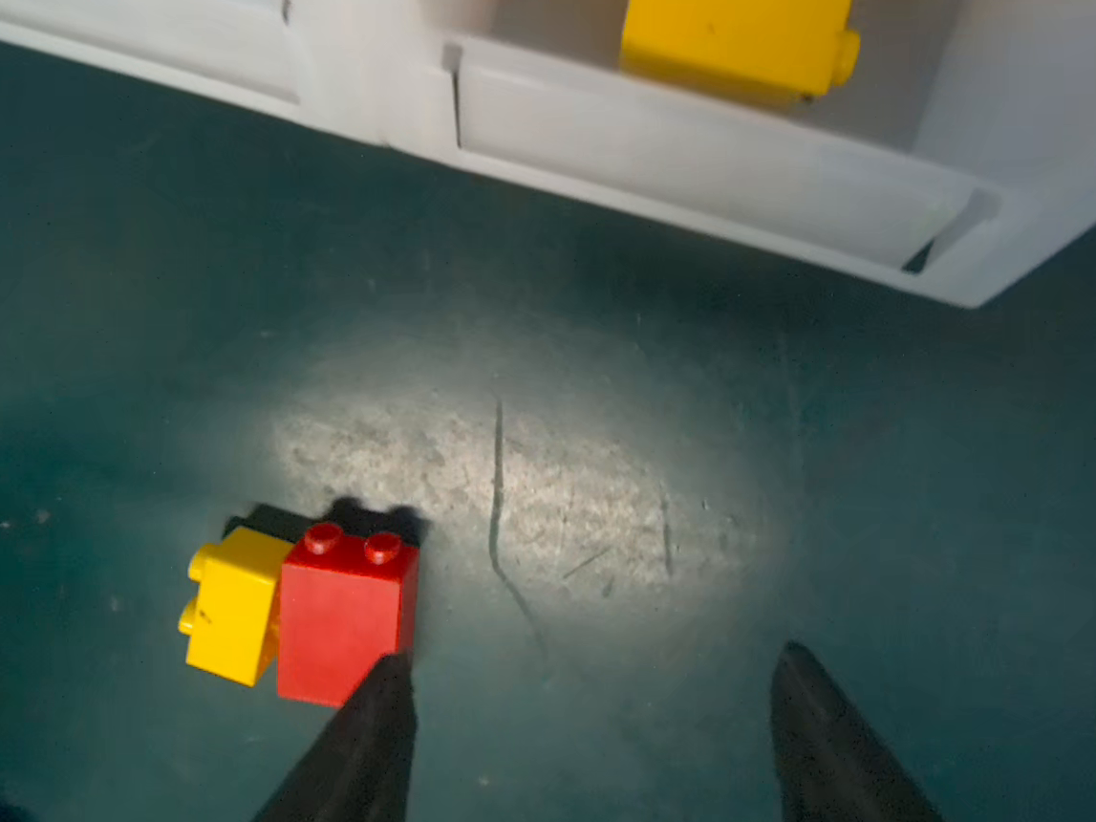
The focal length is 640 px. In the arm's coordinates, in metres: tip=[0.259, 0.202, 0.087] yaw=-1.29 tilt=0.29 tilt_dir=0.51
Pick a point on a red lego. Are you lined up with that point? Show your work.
Red lego: pixel (341, 624)
Where the gripper would land: (588, 473)
Offset right in the image ~ -0.064 m
Offset up in the image ~ -0.035 m
Image right, in the arm's axes = (cos(yaw), sin(yaw)) = (cos(-1.29), sin(-1.29)) = (0.277, -0.961)
Image up, in the arm's axes = (-sin(yaw), cos(yaw)) = (0.961, 0.277)
Move = offset right * image right + offset up * image up = -0.064 * (0.277, -0.961) + (-0.035) * (0.961, 0.277) = (-0.051, 0.052) m
New position = tip + move = (0.259, 0.202) + (-0.051, 0.052) = (0.208, 0.254) m
Distance to move = sqrt((-0.051)**2 + 0.052**2) = 0.073 m
Lined up (within 0.02 m)? 0.073 >= 0.02, so no
